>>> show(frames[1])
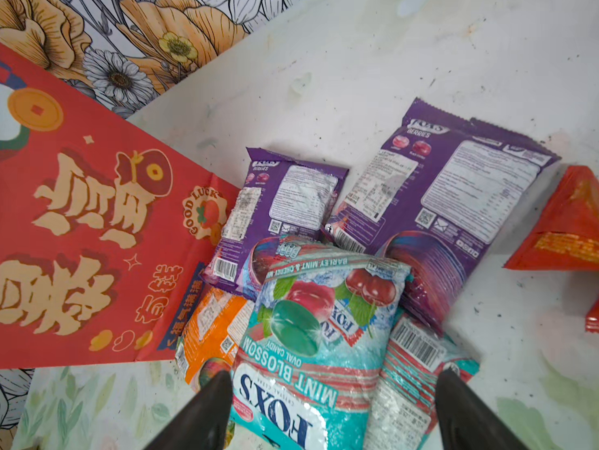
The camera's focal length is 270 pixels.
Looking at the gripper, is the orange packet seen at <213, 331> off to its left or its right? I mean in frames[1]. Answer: Left.
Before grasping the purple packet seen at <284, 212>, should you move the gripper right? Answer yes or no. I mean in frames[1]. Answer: No.
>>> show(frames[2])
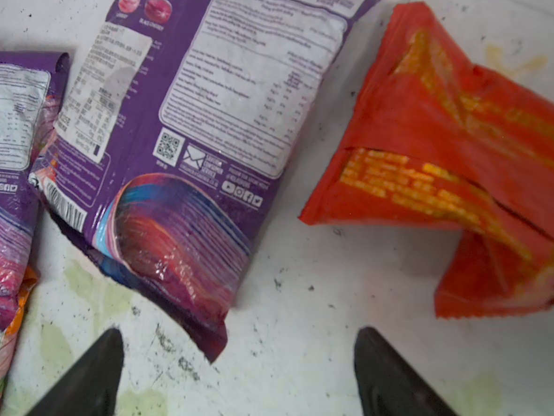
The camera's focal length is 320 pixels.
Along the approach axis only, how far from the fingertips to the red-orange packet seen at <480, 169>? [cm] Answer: ~1.0 centimeters.
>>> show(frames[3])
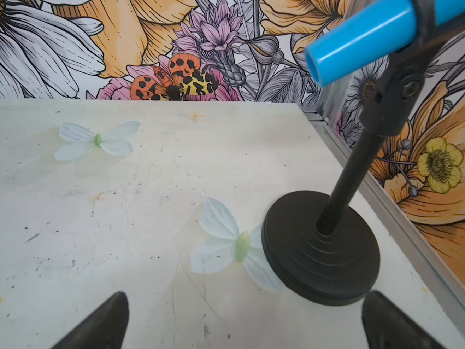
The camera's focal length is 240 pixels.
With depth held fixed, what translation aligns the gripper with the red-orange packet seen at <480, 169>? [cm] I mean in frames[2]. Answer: Right by 6.4 centimeters, up by 5.0 centimeters.
